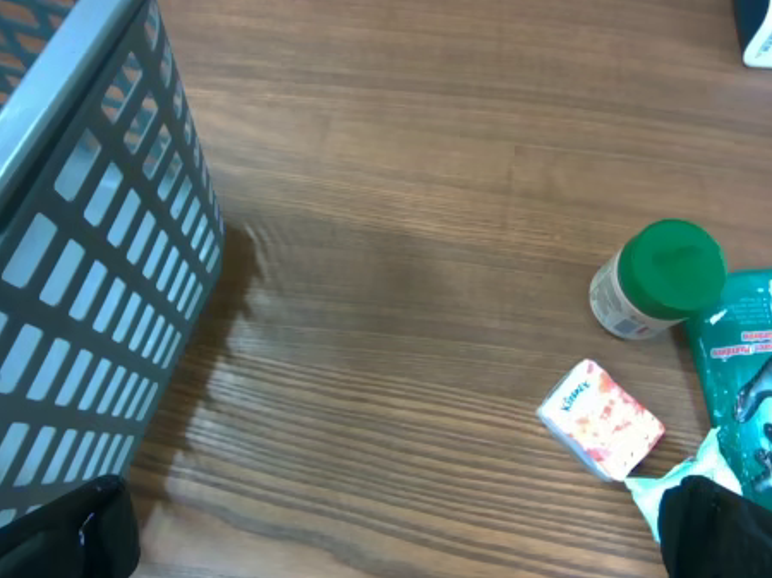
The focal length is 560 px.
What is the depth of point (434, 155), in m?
0.487
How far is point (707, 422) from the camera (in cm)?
42.4
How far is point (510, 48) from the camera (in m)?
0.526
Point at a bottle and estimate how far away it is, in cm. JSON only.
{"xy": [657, 282], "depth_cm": 36.7}
